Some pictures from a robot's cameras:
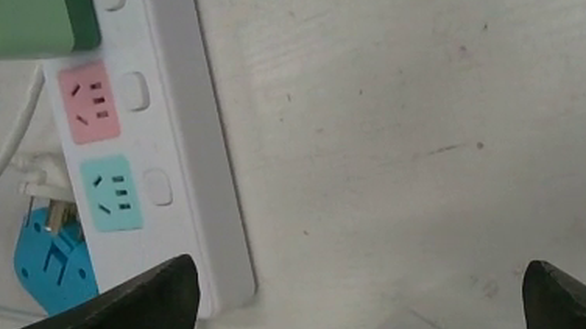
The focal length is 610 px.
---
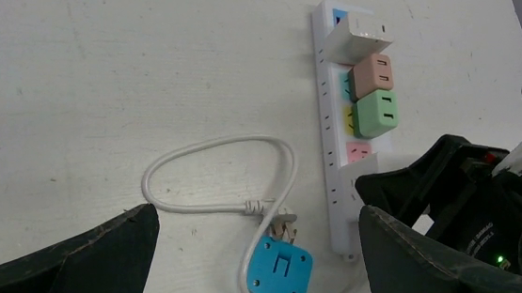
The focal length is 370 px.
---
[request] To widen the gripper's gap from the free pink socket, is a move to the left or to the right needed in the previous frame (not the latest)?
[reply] right
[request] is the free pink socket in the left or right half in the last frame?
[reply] right
